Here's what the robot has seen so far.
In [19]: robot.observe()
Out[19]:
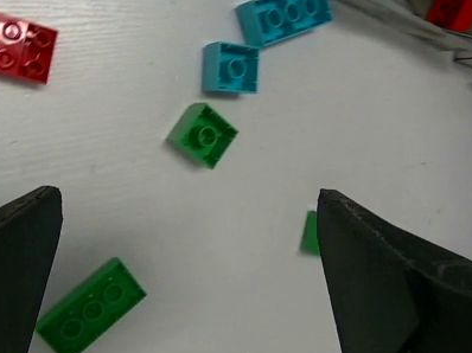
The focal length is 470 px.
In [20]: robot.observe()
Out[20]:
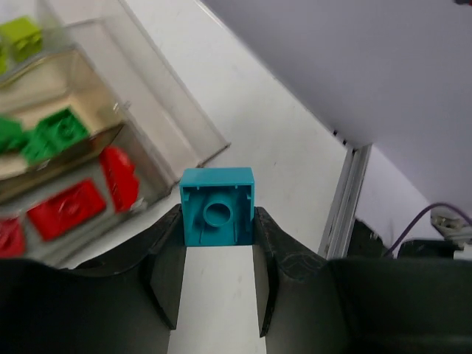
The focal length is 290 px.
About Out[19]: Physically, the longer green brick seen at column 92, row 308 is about six centimetres in length.
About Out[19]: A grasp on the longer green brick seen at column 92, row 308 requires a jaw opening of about three centimetres.
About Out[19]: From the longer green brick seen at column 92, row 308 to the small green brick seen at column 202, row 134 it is thirteen centimetres.
